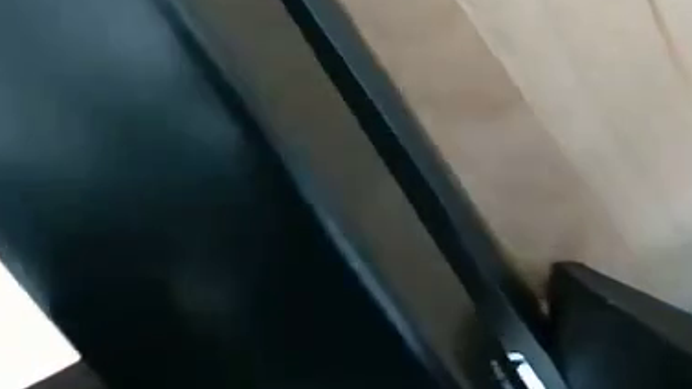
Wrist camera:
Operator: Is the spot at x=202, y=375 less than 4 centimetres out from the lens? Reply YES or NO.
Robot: NO
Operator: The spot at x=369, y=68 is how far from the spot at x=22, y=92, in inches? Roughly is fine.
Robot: 2
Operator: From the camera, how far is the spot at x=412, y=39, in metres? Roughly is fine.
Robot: 0.09
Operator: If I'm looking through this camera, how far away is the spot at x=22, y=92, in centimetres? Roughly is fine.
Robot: 6
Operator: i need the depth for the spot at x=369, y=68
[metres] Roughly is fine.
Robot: 0.09
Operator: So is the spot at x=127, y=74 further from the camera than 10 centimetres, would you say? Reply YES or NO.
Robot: NO
